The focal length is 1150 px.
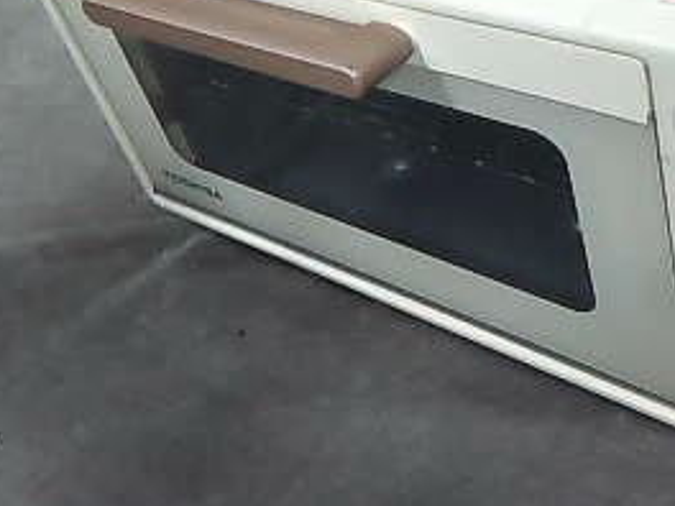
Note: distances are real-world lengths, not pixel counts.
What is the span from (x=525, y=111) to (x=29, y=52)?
1.705ft

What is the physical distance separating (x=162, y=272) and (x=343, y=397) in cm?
13.8

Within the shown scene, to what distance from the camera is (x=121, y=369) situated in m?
0.554

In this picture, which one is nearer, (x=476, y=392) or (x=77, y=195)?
(x=476, y=392)

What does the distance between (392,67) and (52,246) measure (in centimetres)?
32.9

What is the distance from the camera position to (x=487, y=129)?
389 millimetres

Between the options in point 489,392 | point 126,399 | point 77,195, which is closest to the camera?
point 489,392

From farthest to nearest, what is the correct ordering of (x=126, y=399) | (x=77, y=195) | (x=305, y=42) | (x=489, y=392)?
1. (x=77, y=195)
2. (x=126, y=399)
3. (x=489, y=392)
4. (x=305, y=42)

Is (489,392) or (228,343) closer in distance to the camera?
(489,392)

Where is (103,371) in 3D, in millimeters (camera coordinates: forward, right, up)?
(556, -112, -57)

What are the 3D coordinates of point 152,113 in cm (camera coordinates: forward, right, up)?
(54.1, -8.8, 6.6)

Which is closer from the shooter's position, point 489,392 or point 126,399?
point 489,392

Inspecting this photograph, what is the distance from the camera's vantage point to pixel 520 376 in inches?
19.27

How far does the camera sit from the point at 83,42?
52.5 cm

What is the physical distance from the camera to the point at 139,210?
63.2 cm

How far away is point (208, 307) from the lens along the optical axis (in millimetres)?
567

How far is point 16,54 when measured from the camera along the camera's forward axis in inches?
30.95

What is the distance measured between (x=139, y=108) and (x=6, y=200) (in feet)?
0.545

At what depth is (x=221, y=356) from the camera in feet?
1.778

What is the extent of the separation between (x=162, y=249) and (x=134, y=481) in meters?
0.141

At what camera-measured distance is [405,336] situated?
0.520m

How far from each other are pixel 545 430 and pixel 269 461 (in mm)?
116

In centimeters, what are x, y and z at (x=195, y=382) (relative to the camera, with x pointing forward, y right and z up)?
(53.6, -6.5, -5.9)
